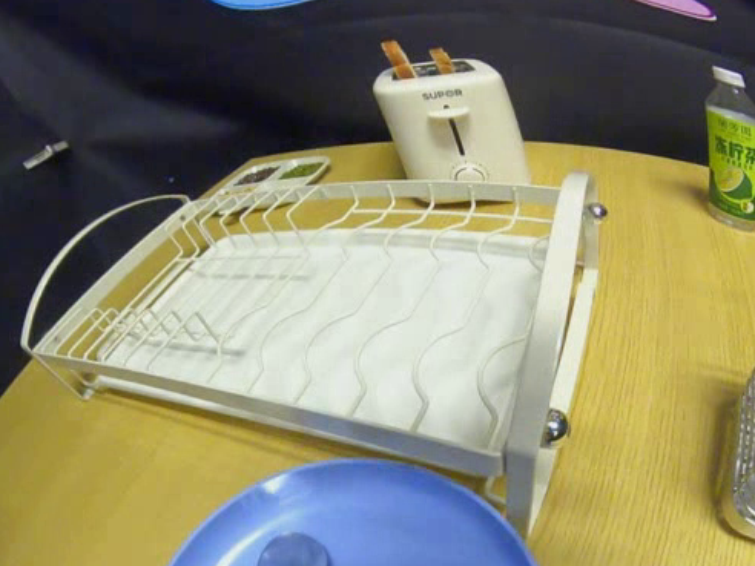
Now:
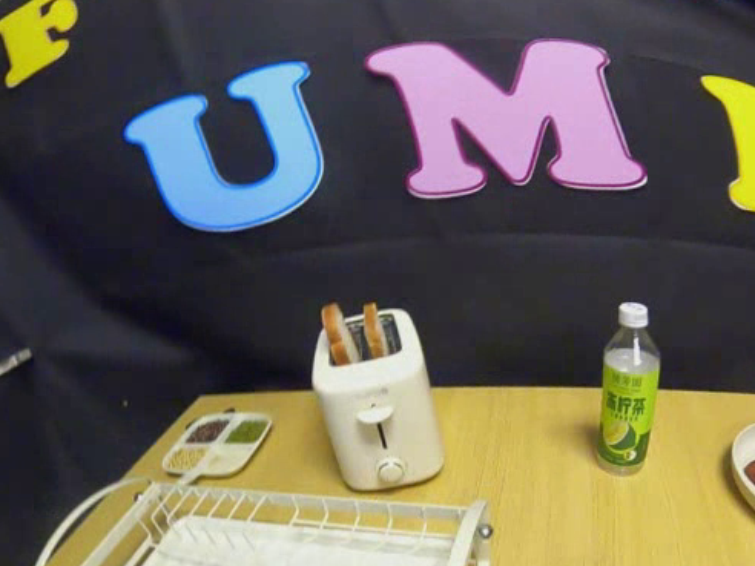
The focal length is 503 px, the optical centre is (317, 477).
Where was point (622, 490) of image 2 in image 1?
[741, 241]
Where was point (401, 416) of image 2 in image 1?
[479, 120]
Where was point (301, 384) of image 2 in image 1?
[365, 146]
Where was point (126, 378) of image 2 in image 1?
[173, 158]
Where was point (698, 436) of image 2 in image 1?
out of view
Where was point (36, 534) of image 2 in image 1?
hidden
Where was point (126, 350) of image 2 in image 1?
[170, 129]
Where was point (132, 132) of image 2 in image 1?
out of view
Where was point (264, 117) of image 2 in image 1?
out of view
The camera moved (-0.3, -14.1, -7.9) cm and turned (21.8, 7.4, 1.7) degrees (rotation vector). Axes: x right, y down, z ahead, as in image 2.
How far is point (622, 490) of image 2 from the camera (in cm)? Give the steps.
In image 1: (741, 241)
Lens distortion: too large to triangulate
Estimated depth ≈ 47.4 cm
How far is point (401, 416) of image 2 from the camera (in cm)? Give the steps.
In image 1: (479, 120)
Lens distortion: too large to triangulate
Estimated depth ≈ 50.7 cm
